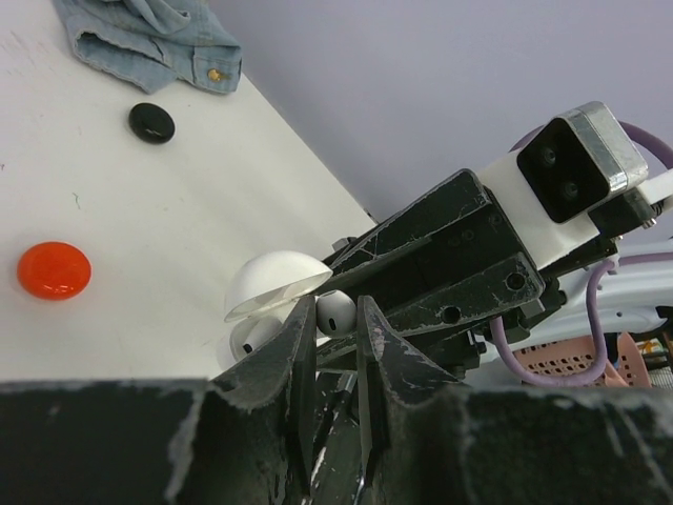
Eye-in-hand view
1. hey which is further back, pixel <36, 204> or pixel <441, 23>
pixel <441, 23>
2. What's the camera depth reading for pixel <161, 25>?
~488 millimetres
3. Estimate the real-world distance between pixel <441, 23> and pixel <147, 262>.
~503 millimetres
4. Need depth of pixel <172, 66> from the camera.
~508 millimetres
5. Roughly how far is pixel <36, 204> from pixel <154, 351> in the actual scene?
~161 millimetres
6. Say the depth of pixel <653, 53>.
~521 millimetres
7. distance from camera to pixel <147, 262>?
~396 millimetres
